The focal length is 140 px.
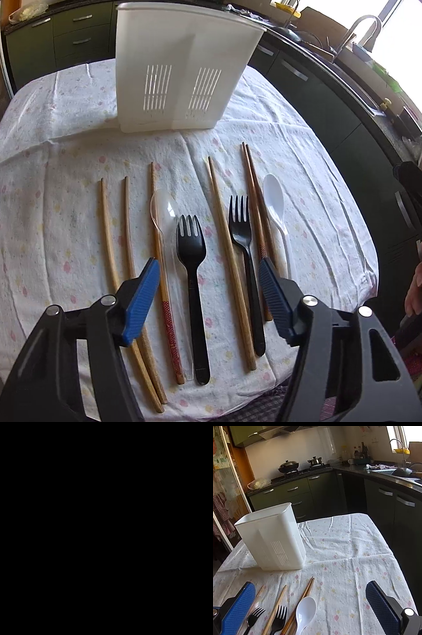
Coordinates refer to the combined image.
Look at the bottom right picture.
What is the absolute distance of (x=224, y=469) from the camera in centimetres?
126.0

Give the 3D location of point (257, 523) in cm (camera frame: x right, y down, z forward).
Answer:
(-12.7, -1.7, 27.0)

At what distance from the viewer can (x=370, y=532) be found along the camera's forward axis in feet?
1.327

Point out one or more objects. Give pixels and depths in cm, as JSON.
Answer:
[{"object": "stove", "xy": [302, 472], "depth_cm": 192.9}]

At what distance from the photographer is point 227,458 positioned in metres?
1.328

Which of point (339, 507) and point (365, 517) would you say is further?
point (339, 507)

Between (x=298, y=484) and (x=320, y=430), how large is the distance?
1.174 metres

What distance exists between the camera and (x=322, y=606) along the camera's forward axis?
23.0cm

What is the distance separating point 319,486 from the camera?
1850 mm

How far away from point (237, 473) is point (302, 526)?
66.24 inches

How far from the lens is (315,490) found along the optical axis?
6.133ft

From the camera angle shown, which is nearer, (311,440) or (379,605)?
(379,605)

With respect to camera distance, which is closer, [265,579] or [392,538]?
[265,579]

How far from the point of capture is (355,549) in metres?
0.351

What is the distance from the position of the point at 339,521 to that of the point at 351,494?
3.328 feet

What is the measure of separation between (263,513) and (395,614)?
0.330 metres

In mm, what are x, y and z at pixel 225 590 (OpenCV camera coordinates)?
(-276, 173, 309)

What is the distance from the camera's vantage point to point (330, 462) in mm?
2145
